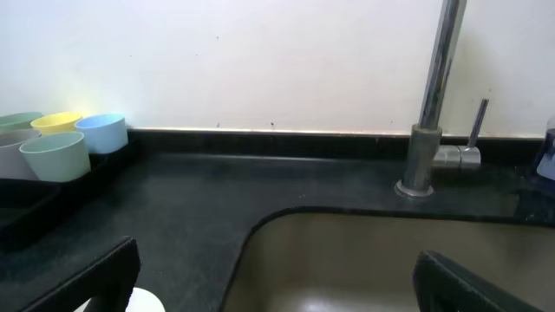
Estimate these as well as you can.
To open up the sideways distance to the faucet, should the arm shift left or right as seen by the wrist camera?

left

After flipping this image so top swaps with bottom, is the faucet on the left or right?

right

